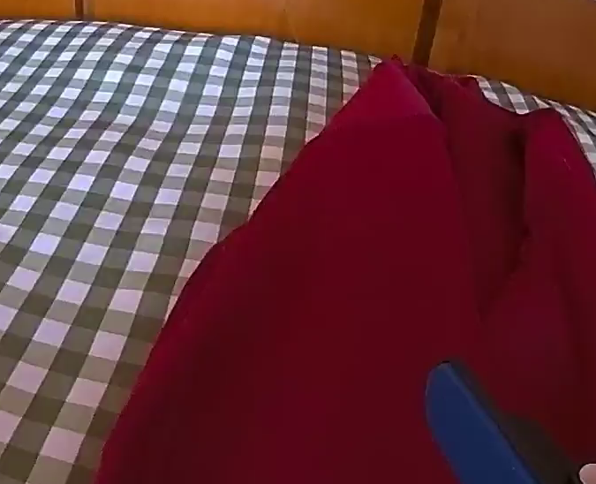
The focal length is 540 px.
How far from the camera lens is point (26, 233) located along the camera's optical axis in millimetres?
293

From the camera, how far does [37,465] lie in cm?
19.1

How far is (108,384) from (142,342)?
0.03 m

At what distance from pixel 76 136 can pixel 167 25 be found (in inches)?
11.56

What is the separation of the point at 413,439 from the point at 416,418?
0.01 m

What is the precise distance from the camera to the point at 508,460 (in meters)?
0.08

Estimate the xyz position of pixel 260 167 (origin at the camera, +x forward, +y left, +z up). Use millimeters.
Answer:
(369, 25, 51)

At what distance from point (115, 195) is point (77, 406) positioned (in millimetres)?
153

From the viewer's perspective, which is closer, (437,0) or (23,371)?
(23,371)

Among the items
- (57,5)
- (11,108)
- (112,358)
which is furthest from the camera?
(57,5)

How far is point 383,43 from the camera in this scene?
0.59 metres

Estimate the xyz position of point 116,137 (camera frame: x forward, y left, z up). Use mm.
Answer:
(376, 131, 77)

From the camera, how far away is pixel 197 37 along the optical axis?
51.1cm

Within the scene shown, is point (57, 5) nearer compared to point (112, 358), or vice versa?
point (112, 358)

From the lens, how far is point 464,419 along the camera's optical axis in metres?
0.10

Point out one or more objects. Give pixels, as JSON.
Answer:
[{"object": "dark red cloth", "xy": [391, 346]}]

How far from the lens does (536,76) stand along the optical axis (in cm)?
58.3

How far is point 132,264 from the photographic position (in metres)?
0.29
